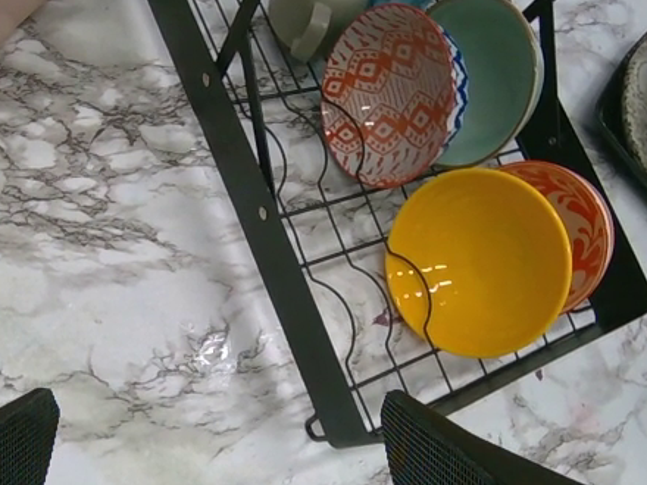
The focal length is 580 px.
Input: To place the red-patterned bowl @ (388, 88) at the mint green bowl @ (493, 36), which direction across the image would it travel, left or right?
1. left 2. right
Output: 2. right
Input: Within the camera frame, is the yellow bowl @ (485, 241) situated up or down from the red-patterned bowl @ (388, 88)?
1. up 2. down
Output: 2. down
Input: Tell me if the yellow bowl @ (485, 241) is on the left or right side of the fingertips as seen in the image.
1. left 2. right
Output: 2. right
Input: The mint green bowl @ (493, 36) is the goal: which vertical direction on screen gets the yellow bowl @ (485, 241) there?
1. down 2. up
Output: 2. up
